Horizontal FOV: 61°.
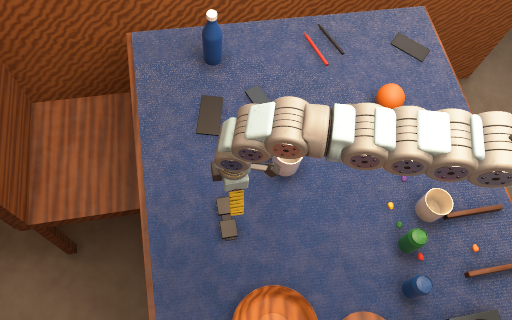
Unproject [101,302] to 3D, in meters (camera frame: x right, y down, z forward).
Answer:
(-0.647, 0.597, 1.835)

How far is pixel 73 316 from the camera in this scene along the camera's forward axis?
1804mm

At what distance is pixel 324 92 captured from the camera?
1452mm

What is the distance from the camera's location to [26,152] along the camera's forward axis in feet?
4.996

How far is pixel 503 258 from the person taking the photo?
1.255 metres

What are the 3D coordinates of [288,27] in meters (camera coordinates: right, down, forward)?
(0.116, -0.471, 1.558)

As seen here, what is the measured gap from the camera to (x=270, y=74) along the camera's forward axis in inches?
57.73

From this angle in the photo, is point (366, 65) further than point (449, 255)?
Yes

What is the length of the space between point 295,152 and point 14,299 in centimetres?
163.4

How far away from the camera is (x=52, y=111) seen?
163.5 centimetres

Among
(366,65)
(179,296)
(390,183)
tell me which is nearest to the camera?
(179,296)

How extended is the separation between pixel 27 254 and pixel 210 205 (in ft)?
3.622

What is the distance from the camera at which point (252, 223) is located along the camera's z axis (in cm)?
124.4

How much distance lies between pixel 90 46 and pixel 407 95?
47.07 inches

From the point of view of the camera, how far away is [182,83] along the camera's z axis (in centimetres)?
142.5

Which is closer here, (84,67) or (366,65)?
(366,65)

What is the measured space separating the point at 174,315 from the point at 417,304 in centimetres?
64.8

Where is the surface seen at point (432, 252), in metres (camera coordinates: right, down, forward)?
(0.502, 0.263, 1.247)

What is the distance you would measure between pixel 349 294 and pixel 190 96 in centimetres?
76.5

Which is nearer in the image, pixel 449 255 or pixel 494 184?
pixel 494 184

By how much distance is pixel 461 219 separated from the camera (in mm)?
1297

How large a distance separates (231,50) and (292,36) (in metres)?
0.225

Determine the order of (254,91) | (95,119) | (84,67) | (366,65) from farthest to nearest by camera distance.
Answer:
(84,67)
(95,119)
(366,65)
(254,91)
